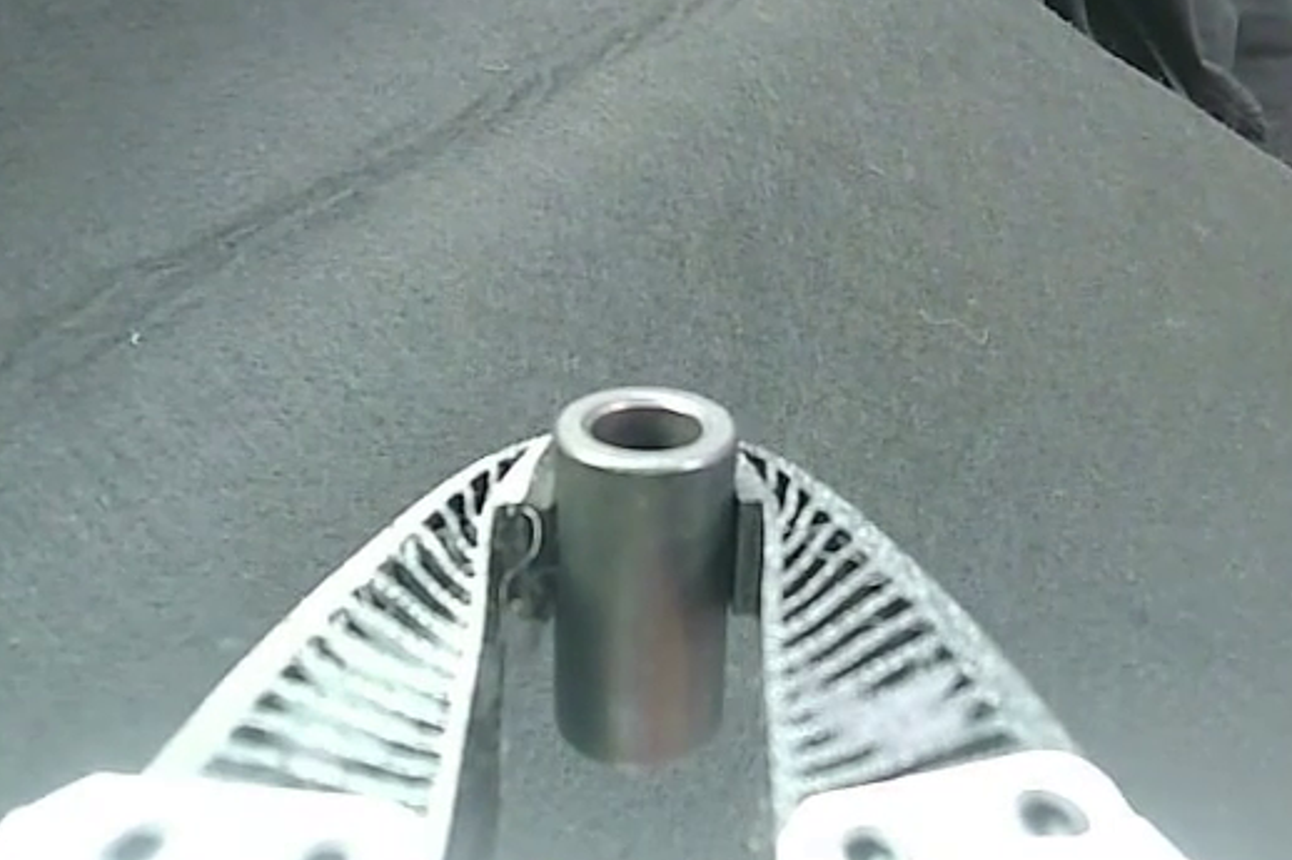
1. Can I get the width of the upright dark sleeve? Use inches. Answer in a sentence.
In reality, the upright dark sleeve is 0.8 inches wide.
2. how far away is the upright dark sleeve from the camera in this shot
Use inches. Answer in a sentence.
In camera coordinates, the upright dark sleeve has a depth of 4.7 inches.
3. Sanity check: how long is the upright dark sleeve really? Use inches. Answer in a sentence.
The maximum extent of the upright dark sleeve is roughly 1.7 inches.
